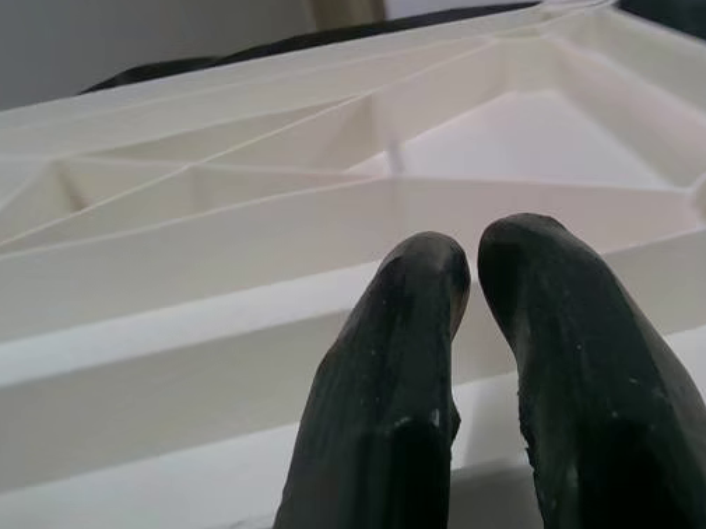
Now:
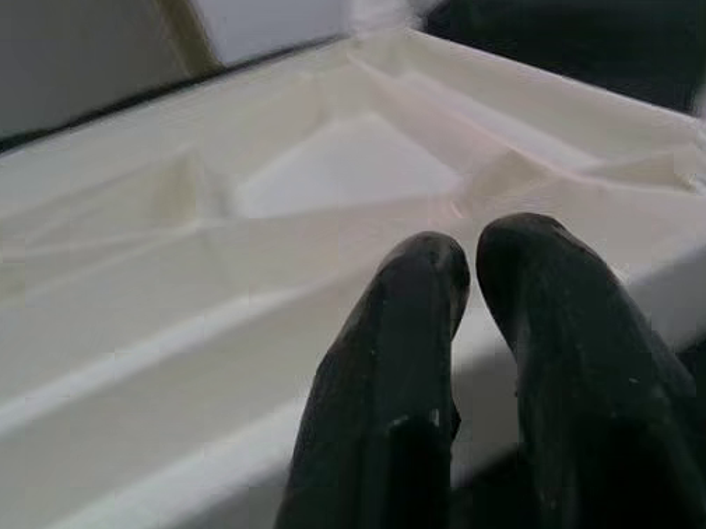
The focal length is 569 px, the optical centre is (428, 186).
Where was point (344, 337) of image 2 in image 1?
on the gripper
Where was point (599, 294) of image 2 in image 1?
on the gripper
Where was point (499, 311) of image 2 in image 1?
on the gripper
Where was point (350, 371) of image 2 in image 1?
on the gripper
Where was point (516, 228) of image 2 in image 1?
on the gripper
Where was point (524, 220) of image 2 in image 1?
on the gripper
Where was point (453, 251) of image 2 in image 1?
on the gripper
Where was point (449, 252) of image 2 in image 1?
on the gripper
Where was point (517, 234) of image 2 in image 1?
on the gripper
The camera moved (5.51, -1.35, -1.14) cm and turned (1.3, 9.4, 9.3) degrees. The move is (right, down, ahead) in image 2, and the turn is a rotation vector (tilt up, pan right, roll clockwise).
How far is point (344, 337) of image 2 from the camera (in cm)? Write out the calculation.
Match in image 1: it moves with the camera, so can't triangulate
Depth by eye ≈ 7.2 cm
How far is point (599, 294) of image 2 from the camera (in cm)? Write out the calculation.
Match in image 1: it moves with the camera, so can't triangulate
Depth by eye ≈ 7.1 cm
